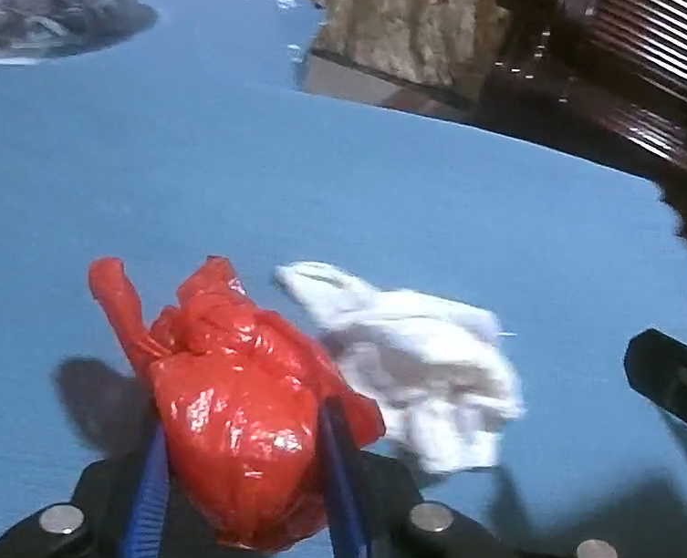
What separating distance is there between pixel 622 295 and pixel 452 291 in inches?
4.64

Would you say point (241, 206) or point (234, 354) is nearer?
point (234, 354)

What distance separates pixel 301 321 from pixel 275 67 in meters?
0.31

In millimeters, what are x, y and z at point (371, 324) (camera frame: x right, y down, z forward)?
(10, 16, 195)

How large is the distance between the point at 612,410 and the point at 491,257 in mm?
103

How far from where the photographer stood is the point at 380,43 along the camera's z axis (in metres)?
2.01

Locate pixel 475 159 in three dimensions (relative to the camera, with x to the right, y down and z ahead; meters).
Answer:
(0.089, -0.077, 0.356)

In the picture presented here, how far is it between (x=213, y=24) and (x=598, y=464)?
519mm

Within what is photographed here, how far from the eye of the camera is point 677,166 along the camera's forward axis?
1048 mm

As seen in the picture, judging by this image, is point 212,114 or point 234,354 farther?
point 212,114

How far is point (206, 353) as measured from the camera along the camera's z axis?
120 millimetres

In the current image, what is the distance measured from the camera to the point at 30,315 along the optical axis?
7.47 inches

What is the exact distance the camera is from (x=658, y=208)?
1.279 ft

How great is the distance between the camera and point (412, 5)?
6.201 feet

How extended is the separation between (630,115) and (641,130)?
5.24 inches

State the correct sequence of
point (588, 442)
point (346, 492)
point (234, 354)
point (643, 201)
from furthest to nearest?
point (643, 201) > point (588, 442) > point (234, 354) > point (346, 492)

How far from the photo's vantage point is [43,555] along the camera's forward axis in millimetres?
61

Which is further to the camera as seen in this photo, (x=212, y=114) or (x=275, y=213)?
(x=212, y=114)

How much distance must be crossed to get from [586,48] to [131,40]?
1475 mm

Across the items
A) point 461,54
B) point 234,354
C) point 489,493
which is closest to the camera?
point 234,354

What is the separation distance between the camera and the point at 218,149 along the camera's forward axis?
0.30 m

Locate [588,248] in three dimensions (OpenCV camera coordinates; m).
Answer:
(0.153, -0.018, 0.322)

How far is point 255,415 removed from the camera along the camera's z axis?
0.362 ft
